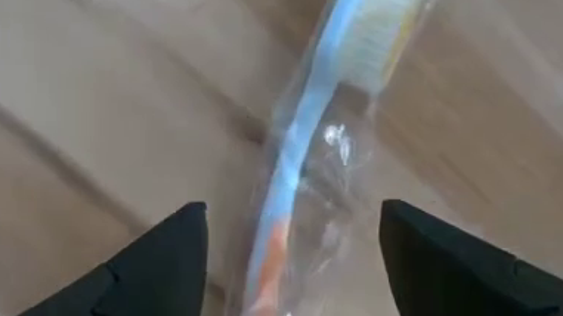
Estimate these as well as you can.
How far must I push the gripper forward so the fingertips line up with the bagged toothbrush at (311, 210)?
7 millimetres.

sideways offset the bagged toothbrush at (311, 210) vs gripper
3 millimetres to the right.

